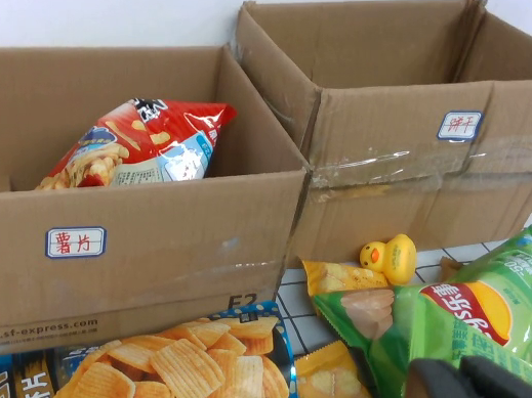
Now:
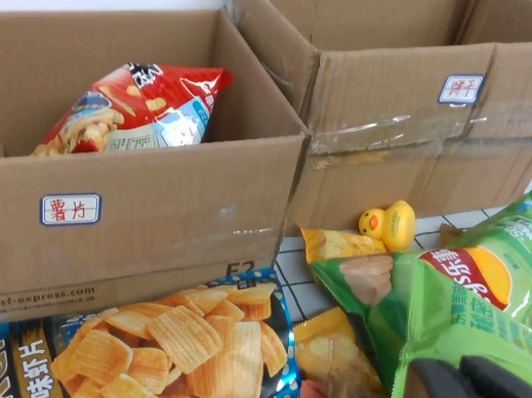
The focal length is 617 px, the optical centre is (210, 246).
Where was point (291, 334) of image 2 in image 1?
[293, 368]
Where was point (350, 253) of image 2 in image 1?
[351, 286]
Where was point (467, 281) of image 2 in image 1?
[468, 316]
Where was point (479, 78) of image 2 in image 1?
[477, 114]
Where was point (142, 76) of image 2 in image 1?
[147, 111]
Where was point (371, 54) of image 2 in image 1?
[371, 92]
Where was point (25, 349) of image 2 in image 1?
[27, 381]
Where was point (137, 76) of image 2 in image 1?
[142, 111]
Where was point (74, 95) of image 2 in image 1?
[80, 129]
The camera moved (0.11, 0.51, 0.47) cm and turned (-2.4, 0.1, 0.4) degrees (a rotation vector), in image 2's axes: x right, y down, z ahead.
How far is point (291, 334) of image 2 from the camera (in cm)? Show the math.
In image 1: (293, 368)
Lens distortion: small
Without the rotation = (293, 368) rotated by (2.4, -0.1, -0.4) degrees = (292, 341)
Disparity in y = 341 - 334 = 7 px, too small to triangulate
Depth ≈ 38.2 cm
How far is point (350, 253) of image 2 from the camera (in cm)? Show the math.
In image 1: (351, 286)
Lens distortion: small
Without the rotation = (351, 286) rotated by (2.4, -0.1, -0.4) degrees = (350, 259)
Disparity in y = 259 - 253 = 6 px, too small to triangulate
Depth ≈ 53.7 cm
